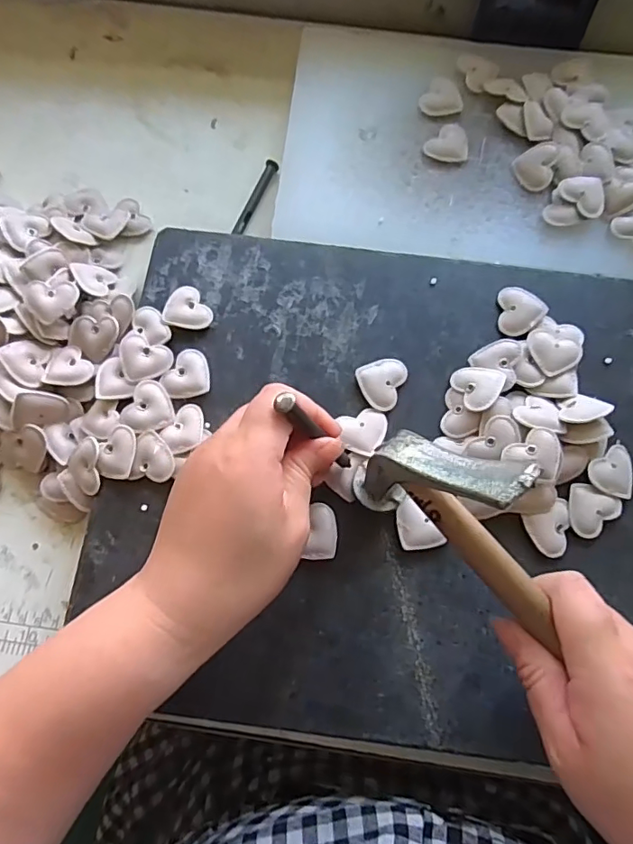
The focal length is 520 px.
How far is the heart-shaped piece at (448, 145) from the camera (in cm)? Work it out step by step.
Edges: (422, 146), (468, 146)
Actual size: about 3.4 cm
Size in the image = 468 - 422 = 46 px
Distance = focal length * actual size / size in the image = 520 * 3.4 / 46 = 38.4 cm
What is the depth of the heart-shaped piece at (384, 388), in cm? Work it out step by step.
Edges: (383, 358), (383, 412)
Actual size: about 3.4 cm
Size in the image = 412 - 358 = 54 px
Distance = focal length * actual size / size in the image = 520 * 3.4 / 54 = 32.7 cm
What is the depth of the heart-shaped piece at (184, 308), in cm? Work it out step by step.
Edges: (161, 314), (213, 314)
Actual size: about 3.4 cm
Size in the image = 213 - 161 = 52 px
Distance = focal length * actual size / size in the image = 520 * 3.4 / 52 = 34.0 cm
